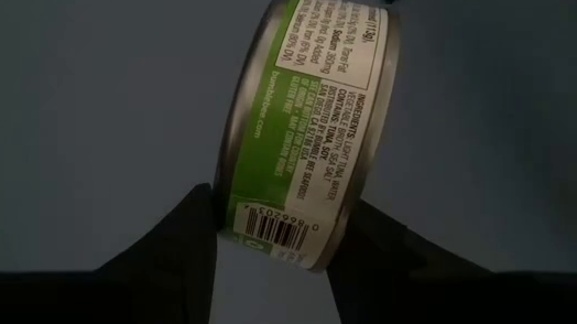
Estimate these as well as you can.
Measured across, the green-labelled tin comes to 34 millimeters.
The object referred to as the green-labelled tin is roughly 68 millimeters long.
